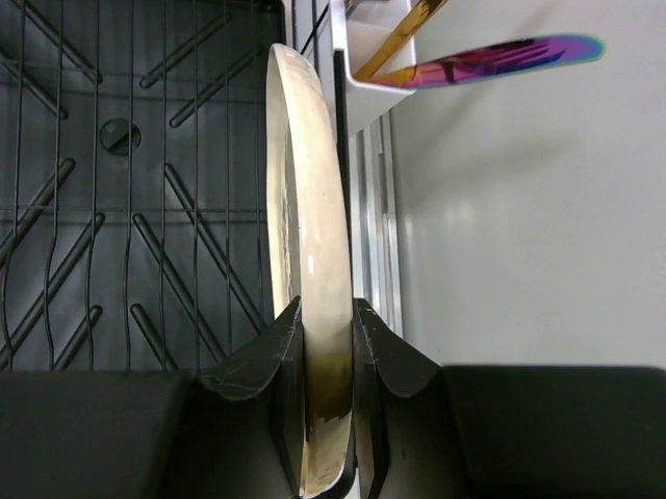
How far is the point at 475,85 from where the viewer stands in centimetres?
38.0

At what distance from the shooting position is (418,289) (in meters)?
0.477

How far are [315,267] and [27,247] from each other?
0.328 metres

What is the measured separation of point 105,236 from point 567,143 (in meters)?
0.374

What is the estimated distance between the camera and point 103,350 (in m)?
0.336

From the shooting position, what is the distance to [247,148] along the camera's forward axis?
392 millimetres

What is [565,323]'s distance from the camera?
0.974 feet

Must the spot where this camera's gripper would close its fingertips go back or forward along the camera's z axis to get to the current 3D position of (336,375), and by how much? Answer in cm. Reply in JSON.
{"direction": "back", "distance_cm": 4.1}

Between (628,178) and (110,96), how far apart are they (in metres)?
0.408

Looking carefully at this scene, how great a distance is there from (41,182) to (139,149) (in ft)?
0.272

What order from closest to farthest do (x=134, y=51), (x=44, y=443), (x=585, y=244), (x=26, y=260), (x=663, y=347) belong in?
(x=44, y=443) < (x=663, y=347) < (x=585, y=244) < (x=26, y=260) < (x=134, y=51)

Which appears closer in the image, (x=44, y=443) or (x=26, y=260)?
(x=44, y=443)

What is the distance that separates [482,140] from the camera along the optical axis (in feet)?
1.224

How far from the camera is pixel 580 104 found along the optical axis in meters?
0.282

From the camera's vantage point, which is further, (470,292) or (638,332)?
(470,292)

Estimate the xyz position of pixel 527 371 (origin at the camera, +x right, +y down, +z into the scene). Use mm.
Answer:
(16, 10, 33)

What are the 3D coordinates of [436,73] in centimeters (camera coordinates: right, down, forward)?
(6.8, -11.1, 25.8)

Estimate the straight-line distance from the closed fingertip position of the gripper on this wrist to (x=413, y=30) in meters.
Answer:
0.213

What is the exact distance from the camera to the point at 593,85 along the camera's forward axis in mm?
273

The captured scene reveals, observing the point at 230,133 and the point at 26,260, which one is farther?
the point at 230,133

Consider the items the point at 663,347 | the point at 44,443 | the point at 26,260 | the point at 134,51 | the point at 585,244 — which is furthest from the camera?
the point at 134,51

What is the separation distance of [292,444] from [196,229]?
0.999ft

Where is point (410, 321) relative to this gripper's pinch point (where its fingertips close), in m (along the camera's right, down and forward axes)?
(0.097, 0.068, 0.342)

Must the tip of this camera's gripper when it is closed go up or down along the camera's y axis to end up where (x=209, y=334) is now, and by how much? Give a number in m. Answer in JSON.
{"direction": "down", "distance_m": 0.056}

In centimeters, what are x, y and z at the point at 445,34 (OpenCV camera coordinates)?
(11.9, -21.8, 41.6)

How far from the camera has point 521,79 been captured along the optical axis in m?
0.329

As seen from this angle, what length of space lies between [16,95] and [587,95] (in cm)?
44.2
